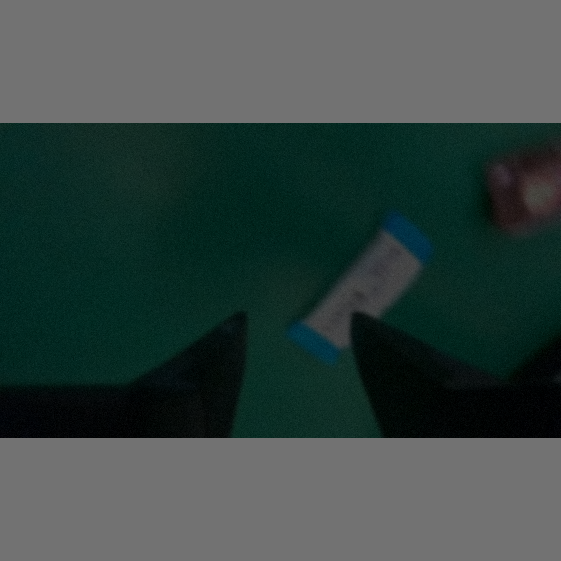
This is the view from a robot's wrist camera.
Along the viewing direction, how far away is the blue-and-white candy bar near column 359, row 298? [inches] 6.8
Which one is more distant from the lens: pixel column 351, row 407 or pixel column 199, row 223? pixel column 351, row 407
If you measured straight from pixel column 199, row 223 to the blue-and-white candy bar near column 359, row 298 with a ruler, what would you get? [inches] 4.2
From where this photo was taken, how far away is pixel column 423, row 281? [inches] 7.2
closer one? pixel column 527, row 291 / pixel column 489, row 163 pixel column 489, row 163
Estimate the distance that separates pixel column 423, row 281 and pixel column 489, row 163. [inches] 3.1
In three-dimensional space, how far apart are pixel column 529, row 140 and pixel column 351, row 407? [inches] 8.0
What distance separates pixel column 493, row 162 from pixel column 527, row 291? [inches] 3.6
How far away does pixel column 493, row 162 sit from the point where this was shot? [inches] 6.5
